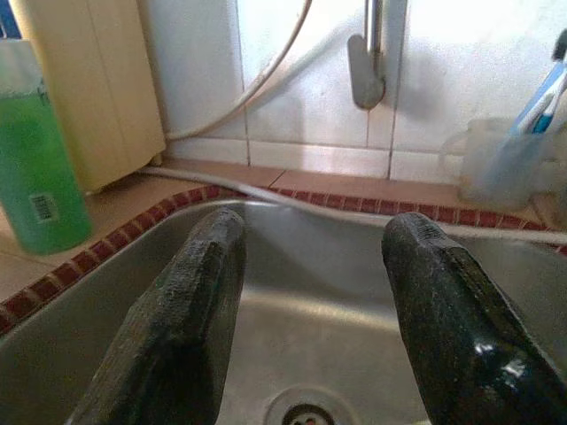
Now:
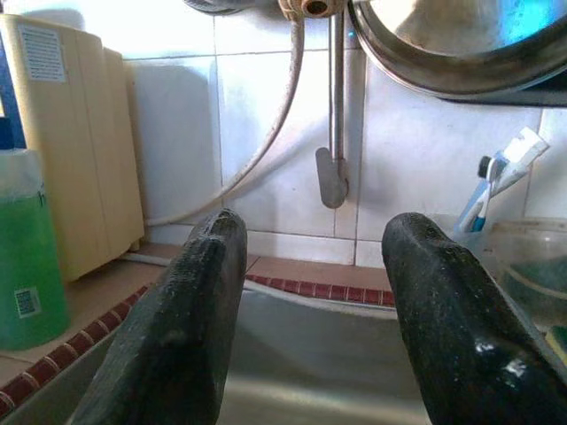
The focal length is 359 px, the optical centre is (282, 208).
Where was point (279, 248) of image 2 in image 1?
[306, 160]
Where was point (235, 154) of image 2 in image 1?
[256, 54]
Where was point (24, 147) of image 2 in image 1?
[18, 37]
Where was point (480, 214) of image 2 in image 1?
[547, 111]
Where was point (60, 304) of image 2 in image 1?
[78, 211]
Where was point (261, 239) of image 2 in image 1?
[287, 151]
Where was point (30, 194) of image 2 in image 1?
[29, 90]
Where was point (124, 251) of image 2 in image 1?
[145, 165]
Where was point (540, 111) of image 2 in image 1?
out of view
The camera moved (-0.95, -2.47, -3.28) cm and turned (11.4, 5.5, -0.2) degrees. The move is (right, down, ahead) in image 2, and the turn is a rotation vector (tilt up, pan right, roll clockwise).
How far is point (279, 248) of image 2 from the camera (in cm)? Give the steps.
Same point in image 1: (306, 160)
Lens distortion: small
With the camera's turn undone = (306, 160) rotated by (-11.4, -5.5, 0.2) degrees = (271, 232)
Shift in y = 232 - 248 = -16 px
Pixels from centre = 232 - 208 = 24 px
Depth = (focal length · move down - pixels from centre · move ahead) / shift = (359 · (-2.47) - 24 · (-3.28)) / (-16) = (-886.73 - (-78.72)) / (-16) = -808.01 / (-16) = 50.5 cm
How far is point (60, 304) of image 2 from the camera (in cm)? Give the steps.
Same point in image 1: (78, 211)
Lens distortion: small
With the camera's turn undone = (78, 211) rotated by (-11.4, -5.5, 0.2) degrees = (24, 285)
Shift in x = 24 - 60 = -36 px
Pixels from centre = 24 - 282 = -258 px
Depth = (focal length · move right - pixels from centre · move ahead) / shift = (359 · (-0.95) - (-258) · (-3.28)) / (-36) = (-341.05 - 846.24) / (-36) = -1187.29 / (-36) = 33.0 cm
